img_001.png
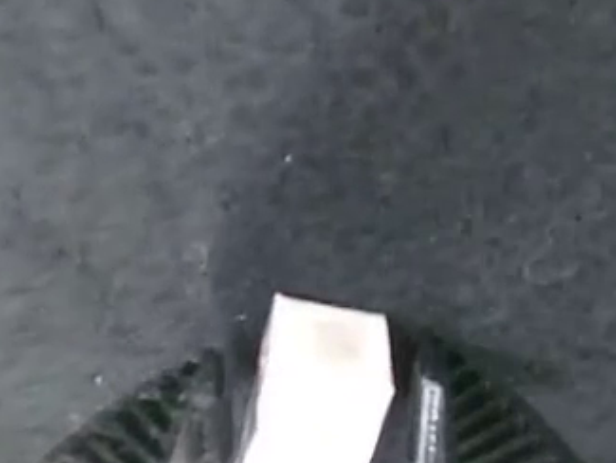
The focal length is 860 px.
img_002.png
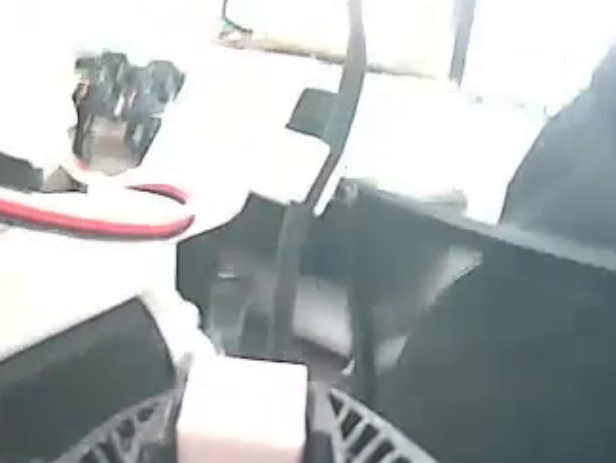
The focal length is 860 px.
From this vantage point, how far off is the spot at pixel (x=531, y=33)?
Along the camera's viewing axis, the spot at pixel (x=531, y=33) is 226.3cm out.
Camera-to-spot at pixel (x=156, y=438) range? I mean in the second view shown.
The depth of the spot at pixel (x=156, y=438) is 11.1cm.
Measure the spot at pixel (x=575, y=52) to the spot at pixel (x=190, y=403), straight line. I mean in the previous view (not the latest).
The spot at pixel (x=575, y=52) and the spot at pixel (x=190, y=403) are 6.4cm apart.
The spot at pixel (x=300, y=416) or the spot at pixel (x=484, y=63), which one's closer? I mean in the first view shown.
Looking at the spot at pixel (x=484, y=63) and the spot at pixel (x=300, y=416), what sits nearer the lens is the spot at pixel (x=484, y=63).
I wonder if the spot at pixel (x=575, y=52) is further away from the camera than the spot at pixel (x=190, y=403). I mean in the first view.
No.
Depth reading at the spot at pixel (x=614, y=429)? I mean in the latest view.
As far as I can tell, the spot at pixel (x=614, y=429) is 65.6cm from the camera.
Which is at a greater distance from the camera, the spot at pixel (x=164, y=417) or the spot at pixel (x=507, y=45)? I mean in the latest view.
When the spot at pixel (x=164, y=417) and the spot at pixel (x=507, y=45) are compared by camera distance, the farther is the spot at pixel (x=507, y=45).
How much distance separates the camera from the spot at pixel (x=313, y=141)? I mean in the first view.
The image puts the spot at pixel (x=313, y=141) at a depth of 10.1cm.
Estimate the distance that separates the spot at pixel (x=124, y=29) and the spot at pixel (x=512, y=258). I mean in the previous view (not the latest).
A string stretched from the spot at pixel (x=124, y=29) to the spot at pixel (x=512, y=258) would measure 5.4cm.
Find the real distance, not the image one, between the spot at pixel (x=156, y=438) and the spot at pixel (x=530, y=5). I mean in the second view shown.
A string stretched from the spot at pixel (x=156, y=438) to the spot at pixel (x=530, y=5) would measure 231.0cm.
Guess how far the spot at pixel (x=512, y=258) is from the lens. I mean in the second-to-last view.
Looking through the camera, the spot at pixel (x=512, y=258) is about 10.7cm away.
